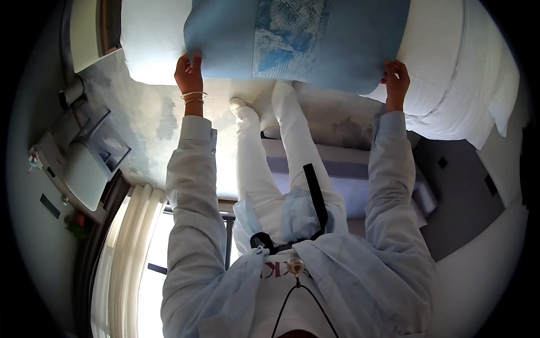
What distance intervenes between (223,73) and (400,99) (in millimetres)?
430

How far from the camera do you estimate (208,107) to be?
1.141 metres

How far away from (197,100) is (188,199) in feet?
0.659

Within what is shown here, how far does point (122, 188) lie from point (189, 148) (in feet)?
8.090

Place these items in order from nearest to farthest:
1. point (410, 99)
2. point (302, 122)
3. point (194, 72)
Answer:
point (194, 72) < point (410, 99) < point (302, 122)

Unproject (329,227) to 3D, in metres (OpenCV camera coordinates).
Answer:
(0.152, 0.160, 0.408)

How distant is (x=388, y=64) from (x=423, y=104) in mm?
258

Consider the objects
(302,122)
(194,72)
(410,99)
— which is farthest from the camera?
(302,122)

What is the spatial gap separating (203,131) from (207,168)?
76mm

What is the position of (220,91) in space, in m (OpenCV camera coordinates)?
(-0.325, -0.479, 1.006)

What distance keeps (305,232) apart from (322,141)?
1.032m

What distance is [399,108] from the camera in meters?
0.285

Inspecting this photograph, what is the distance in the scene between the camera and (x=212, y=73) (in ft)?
1.247

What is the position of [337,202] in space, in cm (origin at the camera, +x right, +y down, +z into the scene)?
(19.7, 10.8, 47.4)

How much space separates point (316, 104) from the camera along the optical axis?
1071 mm

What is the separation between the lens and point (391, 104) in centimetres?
29.3

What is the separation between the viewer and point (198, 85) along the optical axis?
313 mm

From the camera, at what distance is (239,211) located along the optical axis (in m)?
0.540

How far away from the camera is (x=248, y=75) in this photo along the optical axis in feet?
1.292

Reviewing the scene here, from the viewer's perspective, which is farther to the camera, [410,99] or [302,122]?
[302,122]

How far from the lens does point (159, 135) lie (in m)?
1.220

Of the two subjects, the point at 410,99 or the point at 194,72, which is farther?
the point at 410,99
